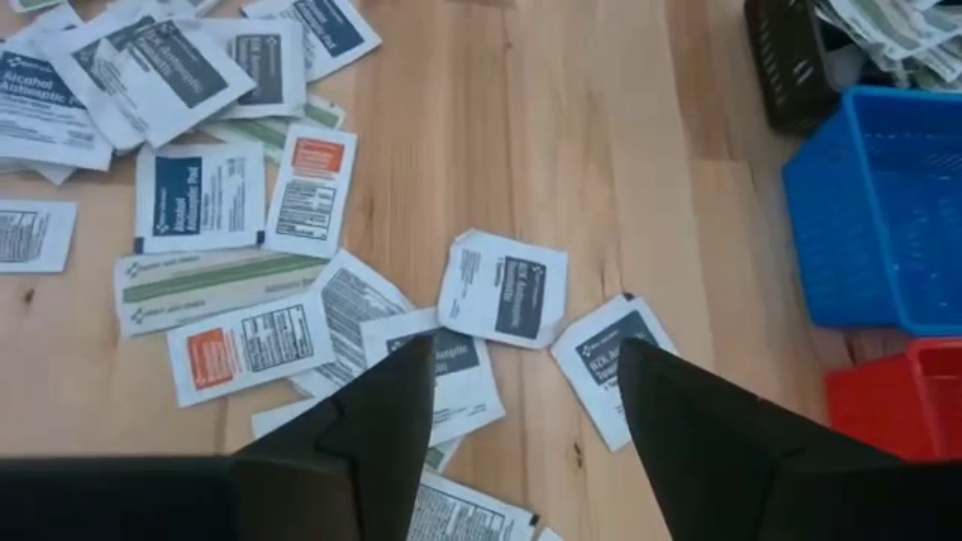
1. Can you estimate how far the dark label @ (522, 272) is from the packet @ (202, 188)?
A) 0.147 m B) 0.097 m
A
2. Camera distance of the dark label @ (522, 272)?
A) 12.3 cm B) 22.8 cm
B
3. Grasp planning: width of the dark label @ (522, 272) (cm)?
2.0 cm.
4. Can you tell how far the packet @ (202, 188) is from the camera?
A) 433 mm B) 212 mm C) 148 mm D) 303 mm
B
